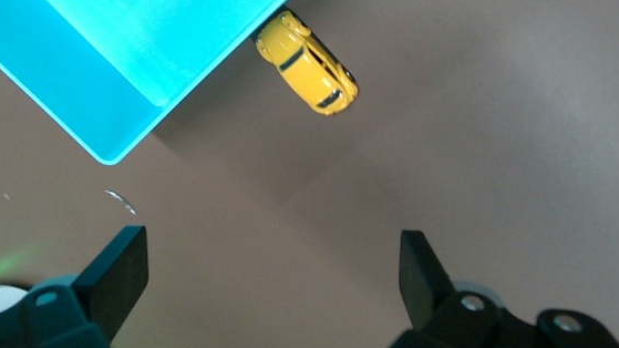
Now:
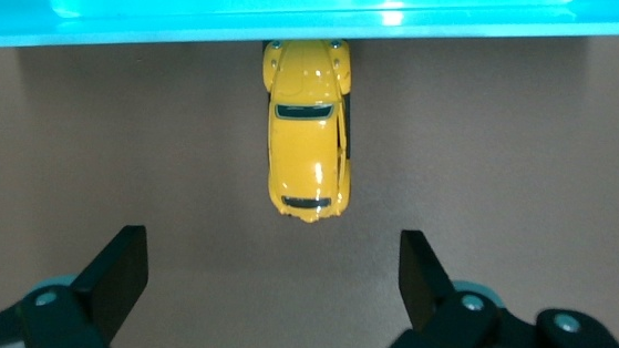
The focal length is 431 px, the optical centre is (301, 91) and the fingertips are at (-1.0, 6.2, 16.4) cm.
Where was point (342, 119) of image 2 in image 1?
[314, 47]
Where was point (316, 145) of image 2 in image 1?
[311, 70]
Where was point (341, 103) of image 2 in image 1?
[307, 41]
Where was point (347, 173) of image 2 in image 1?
[339, 70]
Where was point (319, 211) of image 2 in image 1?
[342, 97]
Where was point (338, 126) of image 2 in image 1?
[313, 53]
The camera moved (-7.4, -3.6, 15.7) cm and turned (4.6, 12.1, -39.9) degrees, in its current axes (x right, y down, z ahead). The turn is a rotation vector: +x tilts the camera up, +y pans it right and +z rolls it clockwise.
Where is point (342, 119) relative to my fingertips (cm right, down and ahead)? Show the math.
Match in image 1: (314, 47)
Lens distortion: small
Without the rotation = (314, 47) rotated by (-4.6, -12.1, 39.9) degrees = (243, 67)
Parallax in x = 243 - 342 = -99 px
Pixels from centre = 243 - 301 = -58 px
Depth = (focal length * move right - pixels from centre * move ahead) / parallax = (431 * (-7.4) - (-58) * 15.7) / (-99) = (-3189.4 - (-910.6)) / (-99) = -2278.8 / (-99) = 23.0 cm
Right of the camera = (x - centre x) * depth / focal length = (342 - 301) * 23.0 / 431 = 2.2 cm
Down from the camera = (y - centre y) * depth / focal length = (119 - 91) * 23.0 / 431 = 1.5 cm
Offset = (right, down, depth) - fingertips = (2.2, 1.5, 23.0) - (-1.0, 6.2, 16.4) = (3.2, -4.7, 6.6) cm
Between the fingers? no
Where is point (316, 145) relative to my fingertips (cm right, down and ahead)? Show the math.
Match in image 1: (311, 70)
Lens distortion: small
Without the rotation = (311, 70) rotated by (-4.6, -12.1, 39.9) degrees = (226, 83)
Parallax in x = 226 - 316 = -90 px
Pixels from centre = 226 - 301 = -75 px
Depth = (focal length * move right - pixels from centre * move ahead) / parallax = (431 * (-7.4) - (-75) * 15.7) / (-90) = (-3189.4 - (-1177.5)) / (-90) = -2011.9 / (-90) = 22.4 cm
Right of the camera = (x - centre x) * depth / focal length = (316 - 301) * 22.4 / 431 = 0.8 cm
Down from the camera = (y - centre y) * depth / focal length = (145 - 91) * 22.4 / 431 = 2.8 cm
Offset = (right, down, depth) - fingertips = (0.8, 2.8, 22.4) - (-1.0, 6.2, 16.4) = (1.8, -3.4, 6.0) cm
Between the fingers? no
